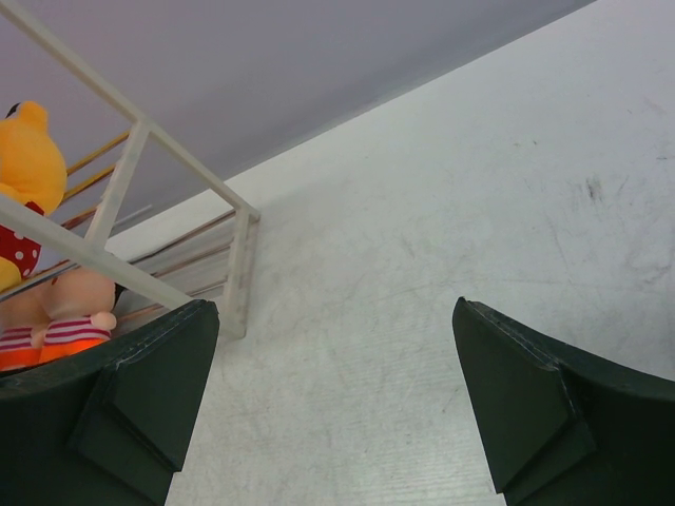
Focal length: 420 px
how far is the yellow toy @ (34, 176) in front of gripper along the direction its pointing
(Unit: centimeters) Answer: approx. 23.2 centimeters
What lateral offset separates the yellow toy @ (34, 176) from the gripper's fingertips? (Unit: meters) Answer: left 0.290 meters
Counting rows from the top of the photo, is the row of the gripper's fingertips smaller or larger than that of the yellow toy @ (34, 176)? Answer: larger
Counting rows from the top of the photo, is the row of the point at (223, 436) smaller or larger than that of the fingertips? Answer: larger
